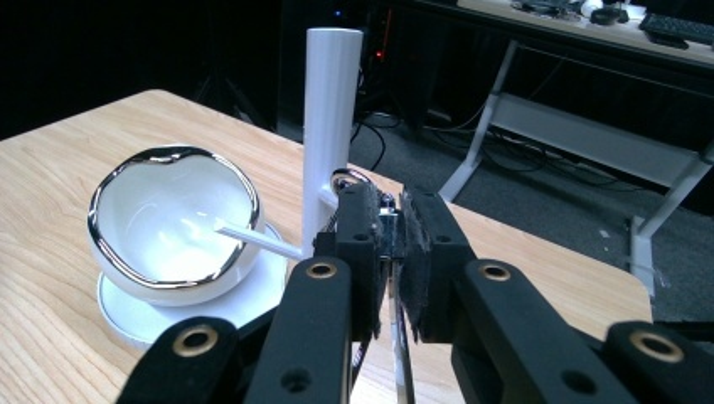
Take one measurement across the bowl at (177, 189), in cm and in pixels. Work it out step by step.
Real size ≈ 12.5 cm
Edges: (175, 145), (175, 305)
Size in pixels = 305 - 145 = 160 px
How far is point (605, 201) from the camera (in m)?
1.621
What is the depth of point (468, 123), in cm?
188.6
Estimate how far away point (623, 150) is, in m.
1.358
